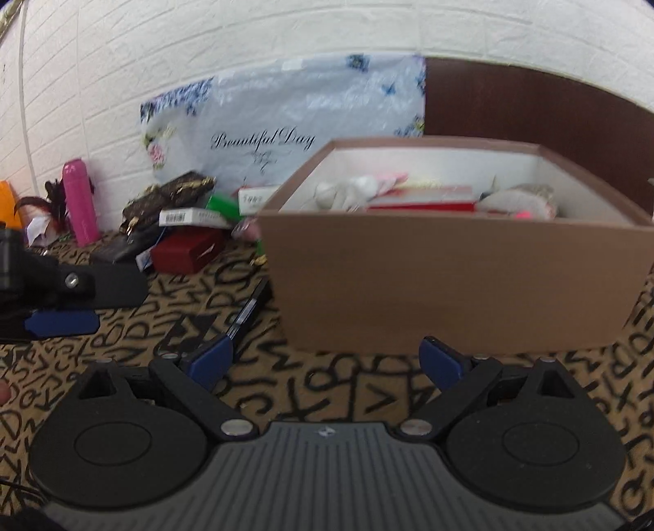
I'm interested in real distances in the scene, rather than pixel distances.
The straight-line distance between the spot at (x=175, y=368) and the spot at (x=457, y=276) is sixteen centimetres.
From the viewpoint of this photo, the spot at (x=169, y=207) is thirty-nine centimetres away.
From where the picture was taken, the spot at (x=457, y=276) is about seventeen centimetres away.
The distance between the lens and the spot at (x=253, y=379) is twenty-one centimetres.
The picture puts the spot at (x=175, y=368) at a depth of eight centimetres.
